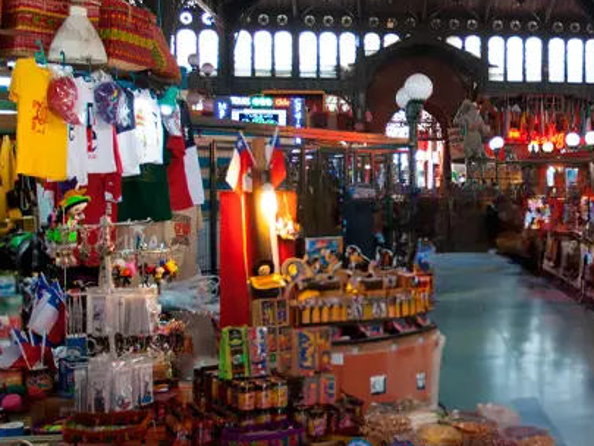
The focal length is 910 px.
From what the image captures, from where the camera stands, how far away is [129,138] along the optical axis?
5.30 m

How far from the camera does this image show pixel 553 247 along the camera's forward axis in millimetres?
15000

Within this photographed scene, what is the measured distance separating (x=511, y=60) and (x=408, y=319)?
683 inches

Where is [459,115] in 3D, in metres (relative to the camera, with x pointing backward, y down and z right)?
(-19.87, -2.37, 3.57)

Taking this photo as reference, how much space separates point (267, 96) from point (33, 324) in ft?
40.0

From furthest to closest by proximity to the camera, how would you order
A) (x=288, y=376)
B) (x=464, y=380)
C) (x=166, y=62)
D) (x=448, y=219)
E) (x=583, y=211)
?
(x=448, y=219), (x=583, y=211), (x=464, y=380), (x=166, y=62), (x=288, y=376)

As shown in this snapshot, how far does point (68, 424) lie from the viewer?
3.82 m

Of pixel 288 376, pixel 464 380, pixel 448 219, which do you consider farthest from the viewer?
pixel 448 219

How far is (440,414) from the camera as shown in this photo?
3640 mm

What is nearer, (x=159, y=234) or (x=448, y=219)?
(x=159, y=234)

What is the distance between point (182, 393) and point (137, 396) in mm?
224

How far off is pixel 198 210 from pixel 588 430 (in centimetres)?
533

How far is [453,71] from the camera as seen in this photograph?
73.7ft

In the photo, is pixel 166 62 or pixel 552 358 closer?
pixel 166 62

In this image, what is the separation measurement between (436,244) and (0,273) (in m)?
16.1

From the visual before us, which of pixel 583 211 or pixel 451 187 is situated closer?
pixel 583 211

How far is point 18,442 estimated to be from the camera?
4.00 meters

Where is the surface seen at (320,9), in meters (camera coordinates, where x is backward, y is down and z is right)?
(-22.56, -5.22, 0.60)

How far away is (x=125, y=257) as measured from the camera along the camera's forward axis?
603 cm

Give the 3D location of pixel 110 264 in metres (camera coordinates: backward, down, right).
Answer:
(-5.01, 0.20, -0.90)

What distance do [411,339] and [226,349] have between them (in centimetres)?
242

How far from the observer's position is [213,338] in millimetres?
6793

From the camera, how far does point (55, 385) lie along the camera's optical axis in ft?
15.2
